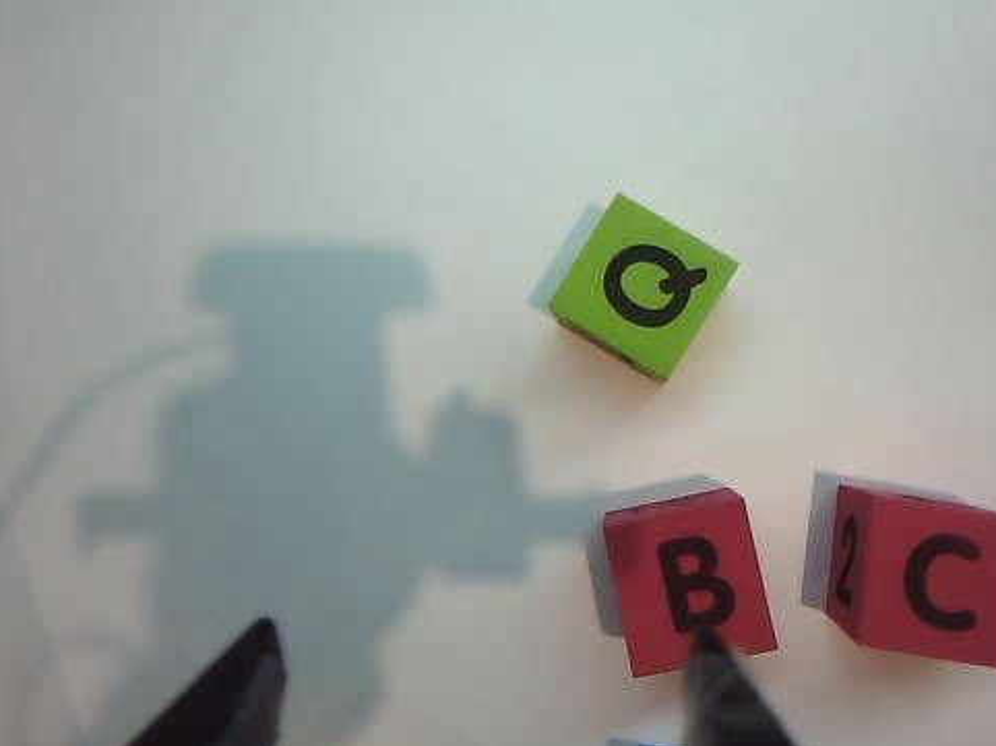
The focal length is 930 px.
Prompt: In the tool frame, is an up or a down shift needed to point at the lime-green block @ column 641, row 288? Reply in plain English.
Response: The gripper should go down.

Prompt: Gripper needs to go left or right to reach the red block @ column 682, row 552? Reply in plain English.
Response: Confirmed: right.

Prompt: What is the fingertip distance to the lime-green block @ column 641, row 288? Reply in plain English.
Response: I estimate 24.7 cm.

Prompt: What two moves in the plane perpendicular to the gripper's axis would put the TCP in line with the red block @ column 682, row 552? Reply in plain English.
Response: Go 4.5 cm right and 16.0 cm down.

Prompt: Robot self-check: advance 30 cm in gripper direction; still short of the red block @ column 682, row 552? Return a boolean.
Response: False

